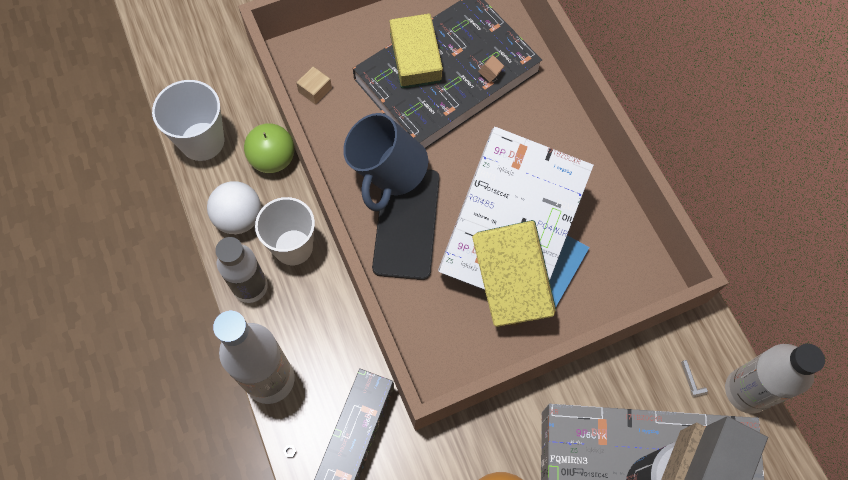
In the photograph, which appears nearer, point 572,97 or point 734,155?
point 572,97

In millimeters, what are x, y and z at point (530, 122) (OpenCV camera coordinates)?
(146, -161, 1108)

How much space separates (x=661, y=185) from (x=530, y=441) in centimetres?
34.9

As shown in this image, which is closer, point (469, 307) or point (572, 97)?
point (469, 307)

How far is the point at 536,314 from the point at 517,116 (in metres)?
0.31

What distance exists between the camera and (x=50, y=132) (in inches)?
76.67

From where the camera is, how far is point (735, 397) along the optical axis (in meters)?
0.95

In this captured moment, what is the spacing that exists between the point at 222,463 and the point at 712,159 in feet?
3.72

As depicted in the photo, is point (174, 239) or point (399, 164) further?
point (174, 239)

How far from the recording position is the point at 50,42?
6.704 ft

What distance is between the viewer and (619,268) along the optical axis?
1030 millimetres

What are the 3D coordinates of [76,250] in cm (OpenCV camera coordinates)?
(-78.7, 2.4, 183.5)

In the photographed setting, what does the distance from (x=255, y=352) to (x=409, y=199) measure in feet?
1.08

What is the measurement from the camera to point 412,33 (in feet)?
3.53

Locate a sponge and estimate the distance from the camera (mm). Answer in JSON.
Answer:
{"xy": [514, 273], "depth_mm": 944}

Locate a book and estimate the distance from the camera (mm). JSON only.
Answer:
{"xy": [461, 78], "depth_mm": 1100}

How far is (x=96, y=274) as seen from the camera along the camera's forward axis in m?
1.81

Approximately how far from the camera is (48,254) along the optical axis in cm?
183.1

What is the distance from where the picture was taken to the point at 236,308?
3.303ft
